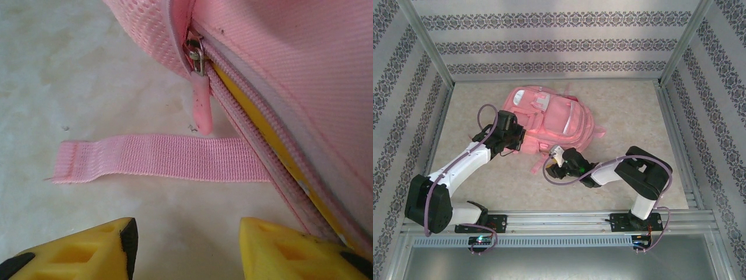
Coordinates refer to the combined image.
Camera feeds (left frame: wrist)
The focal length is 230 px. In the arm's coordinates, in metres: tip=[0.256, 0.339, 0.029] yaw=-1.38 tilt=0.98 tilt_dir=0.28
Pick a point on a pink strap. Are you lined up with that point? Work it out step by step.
Pink strap: at (157, 157)
Spot straight below the gripper: (192, 235)
Error right in the picture ≈ -0.018 m
Error up in the picture ≈ 0.042 m
Picture right, in the arm's axes = (cos(yaw), sin(yaw)) = (cos(-1.38), sin(-1.38)) = (0.190, -0.982)
Picture up, in the arm's axes = (-sin(yaw), cos(yaw)) = (0.982, 0.190)
Move = error right × picture right + error up × picture up = -0.018 × (0.190, -0.982) + 0.042 × (0.982, 0.190) = (0.038, 0.026) m
Goal = tip + move = (0.256, 0.339) + (0.038, 0.026) = (0.294, 0.365) m
Length of the move = √(0.038² + 0.026²) = 0.046 m
Lined up (within 0.02 m)? 0.046 ≥ 0.02, so no
